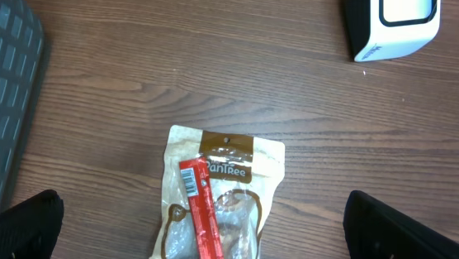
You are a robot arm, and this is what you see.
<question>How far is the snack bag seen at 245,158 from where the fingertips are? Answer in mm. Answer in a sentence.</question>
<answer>The distance from the fingertips to the snack bag seen at 245,158 is 255 millimetres.</answer>
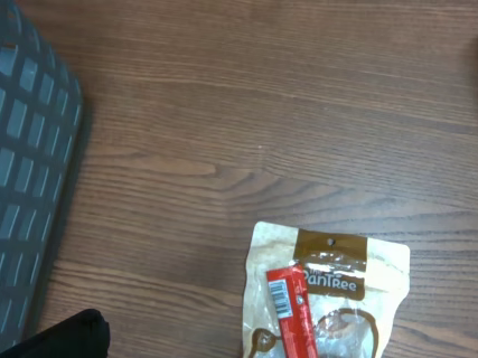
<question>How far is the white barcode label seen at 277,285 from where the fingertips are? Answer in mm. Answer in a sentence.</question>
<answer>The distance from the fingertips to the white barcode label seen at 277,285 is 236 millimetres.</answer>
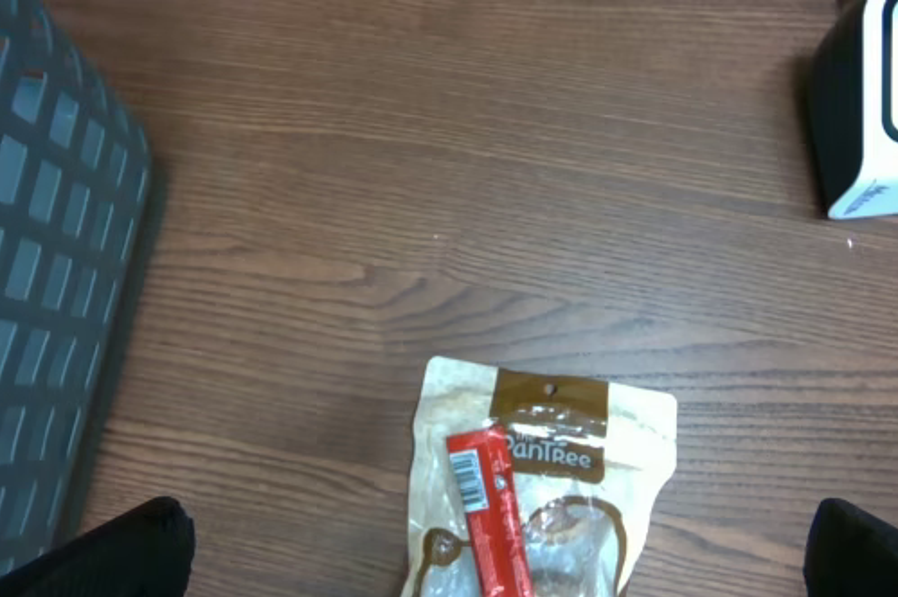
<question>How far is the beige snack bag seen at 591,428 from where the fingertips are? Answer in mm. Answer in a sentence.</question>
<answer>The distance from the fingertips to the beige snack bag seen at 591,428 is 260 millimetres.</answer>
